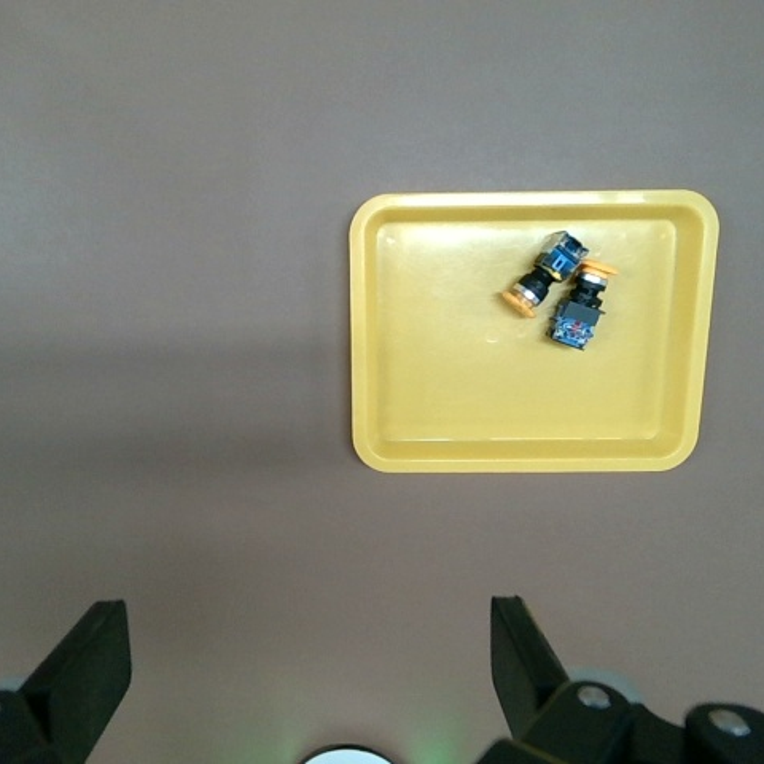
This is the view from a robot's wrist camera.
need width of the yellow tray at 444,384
33.7 centimeters.
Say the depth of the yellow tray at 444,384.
61.5 centimeters.
